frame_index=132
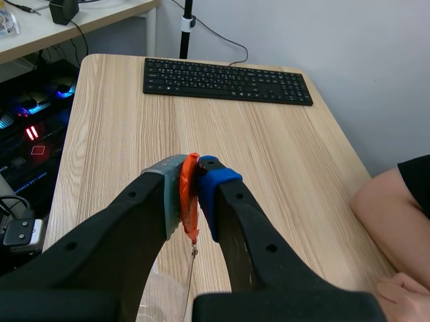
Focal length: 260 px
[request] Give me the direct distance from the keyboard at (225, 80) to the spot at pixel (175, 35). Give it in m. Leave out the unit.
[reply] 0.401
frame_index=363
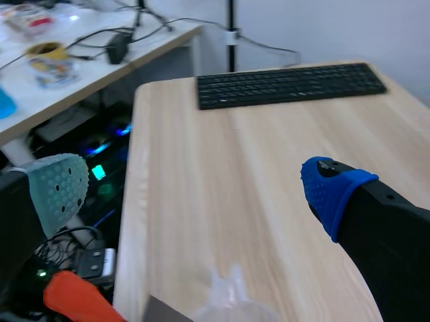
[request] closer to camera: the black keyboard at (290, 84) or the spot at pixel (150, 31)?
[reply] black keyboard at (290, 84)
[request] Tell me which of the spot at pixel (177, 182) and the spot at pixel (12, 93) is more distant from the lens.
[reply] spot at pixel (12, 93)
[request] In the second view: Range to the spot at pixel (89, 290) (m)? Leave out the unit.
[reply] 0.154
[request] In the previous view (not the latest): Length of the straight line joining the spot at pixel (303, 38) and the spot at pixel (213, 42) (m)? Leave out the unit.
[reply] 0.302
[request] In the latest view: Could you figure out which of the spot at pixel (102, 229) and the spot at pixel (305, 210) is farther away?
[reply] spot at pixel (102, 229)
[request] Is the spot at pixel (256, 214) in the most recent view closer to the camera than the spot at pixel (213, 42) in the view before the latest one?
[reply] yep
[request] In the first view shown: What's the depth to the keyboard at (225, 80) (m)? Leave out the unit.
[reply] 0.633
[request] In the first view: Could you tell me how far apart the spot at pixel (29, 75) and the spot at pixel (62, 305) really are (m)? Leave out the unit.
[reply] 1.079
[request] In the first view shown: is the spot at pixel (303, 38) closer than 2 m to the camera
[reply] yep
